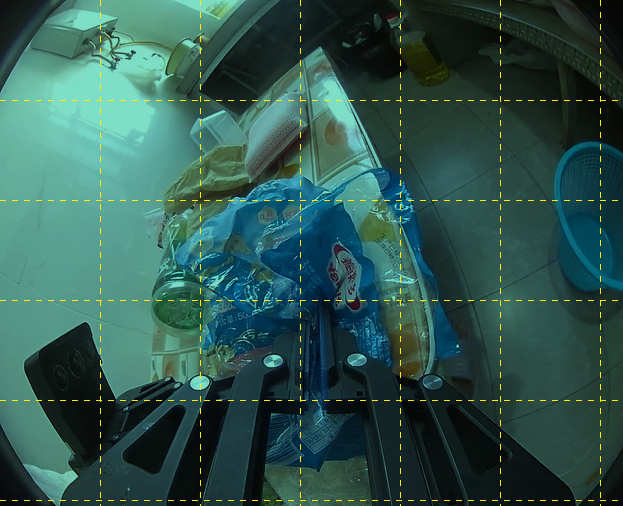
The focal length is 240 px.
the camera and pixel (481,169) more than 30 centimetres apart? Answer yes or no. yes
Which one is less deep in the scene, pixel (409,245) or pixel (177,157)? pixel (409,245)
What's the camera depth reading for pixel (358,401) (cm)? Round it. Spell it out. six centimetres
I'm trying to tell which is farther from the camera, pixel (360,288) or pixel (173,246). pixel (173,246)
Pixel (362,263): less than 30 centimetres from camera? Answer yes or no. yes
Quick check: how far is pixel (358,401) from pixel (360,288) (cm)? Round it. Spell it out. five centimetres
